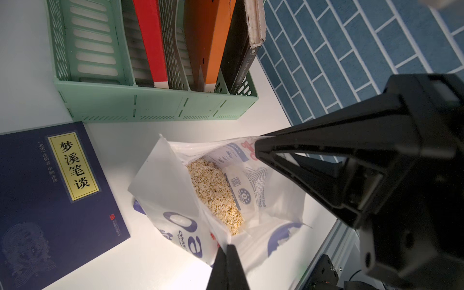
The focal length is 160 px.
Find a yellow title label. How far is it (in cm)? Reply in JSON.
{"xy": [74, 167], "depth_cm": 23.3}
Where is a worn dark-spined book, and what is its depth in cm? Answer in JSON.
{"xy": [238, 62], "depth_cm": 24.9}
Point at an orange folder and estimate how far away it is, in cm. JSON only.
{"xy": [208, 43], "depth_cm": 22.9}
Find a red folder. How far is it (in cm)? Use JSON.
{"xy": [151, 43], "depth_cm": 18.1}
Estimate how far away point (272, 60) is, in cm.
58.6
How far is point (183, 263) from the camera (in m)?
0.272
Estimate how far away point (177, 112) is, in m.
0.306
